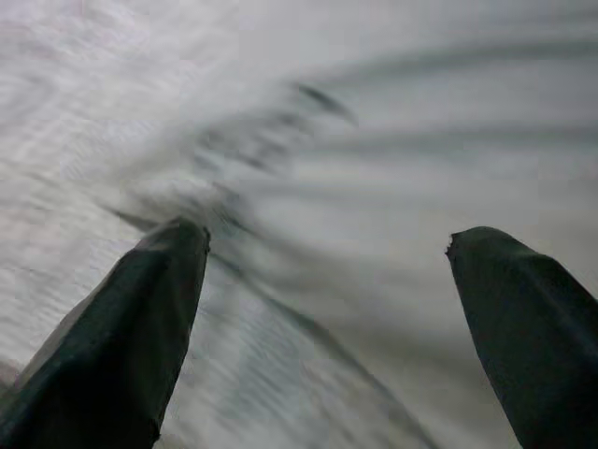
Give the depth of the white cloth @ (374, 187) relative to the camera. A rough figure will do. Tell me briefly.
Looks like 173 millimeters.
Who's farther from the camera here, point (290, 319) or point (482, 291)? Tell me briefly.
It would be point (290, 319).
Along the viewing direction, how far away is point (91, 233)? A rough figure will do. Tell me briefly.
Around 324 millimeters.
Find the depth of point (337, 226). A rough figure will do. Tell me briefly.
Roughly 174 millimeters from the viewpoint.
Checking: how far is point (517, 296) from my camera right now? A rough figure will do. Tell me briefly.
The camera is 73 millimeters from point (517, 296).
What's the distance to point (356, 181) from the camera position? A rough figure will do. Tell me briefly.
Its depth is about 177 millimeters.
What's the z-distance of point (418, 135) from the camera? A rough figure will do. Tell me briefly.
About 178 millimeters from the camera.
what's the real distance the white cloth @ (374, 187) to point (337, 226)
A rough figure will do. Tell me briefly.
Approximately 24 millimeters.
